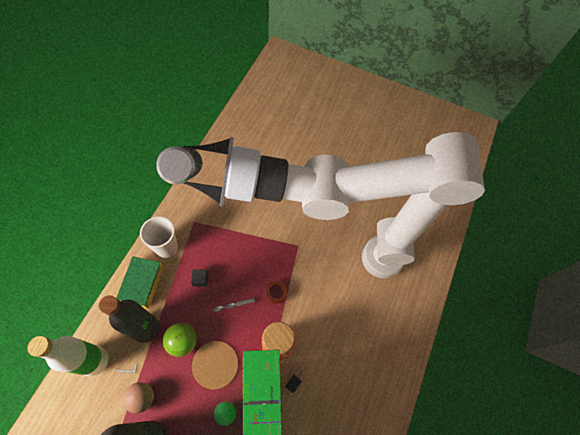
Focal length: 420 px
Going straight from the spot at 88,373 to the cube near 199,278 covers 10.9 inches.
Along the camera's viewing axis, the coaster near 214,365 is 34.3 inches out.
Checking the spot at 88,373 against the spot at 191,167, the farther from the camera turns out to be the spot at 88,373.
